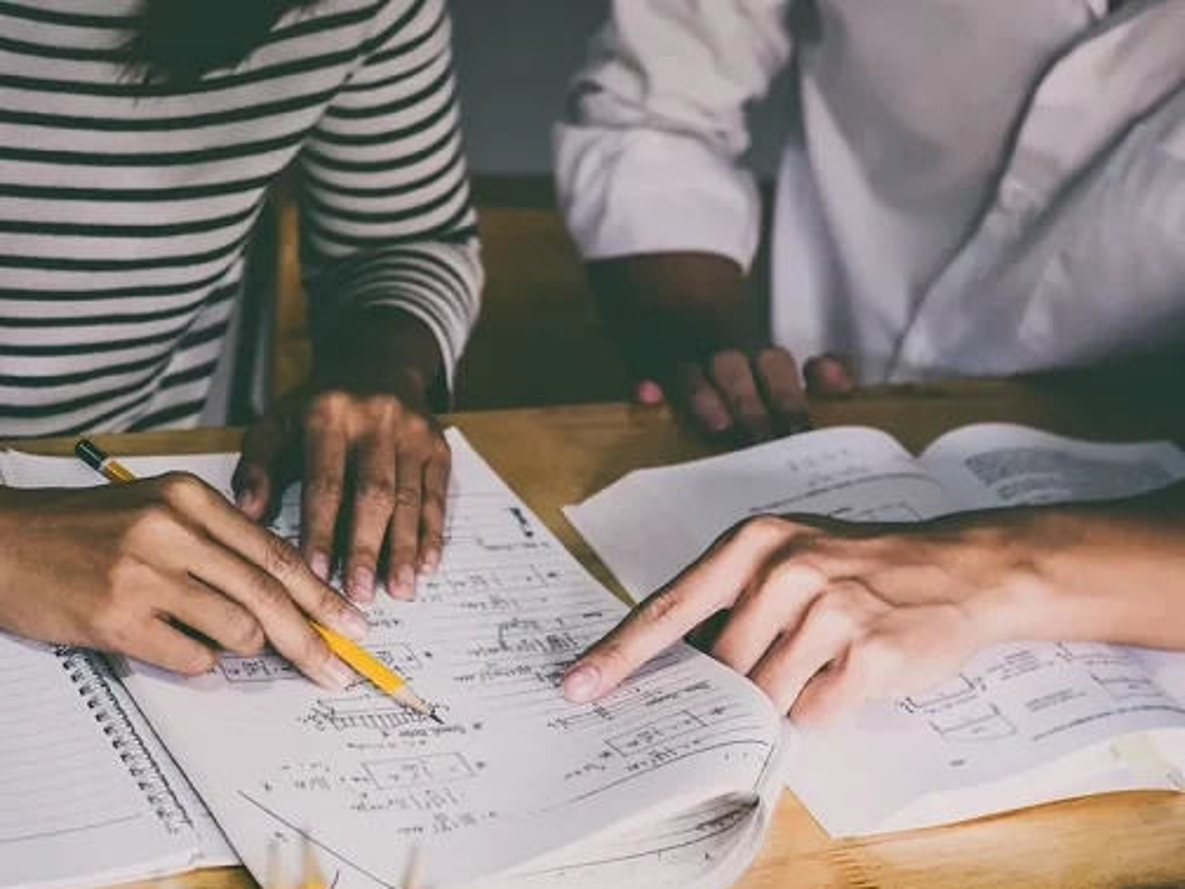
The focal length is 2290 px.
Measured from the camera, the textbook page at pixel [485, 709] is 76 cm away.
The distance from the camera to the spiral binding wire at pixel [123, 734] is 74 cm.
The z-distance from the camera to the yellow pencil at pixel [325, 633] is 77 cm.
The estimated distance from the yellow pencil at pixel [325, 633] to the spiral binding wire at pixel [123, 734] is 8 cm.
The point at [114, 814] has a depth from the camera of 70 cm.
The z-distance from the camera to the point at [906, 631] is 80 cm.
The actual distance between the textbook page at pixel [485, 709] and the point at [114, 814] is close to 13 cm.
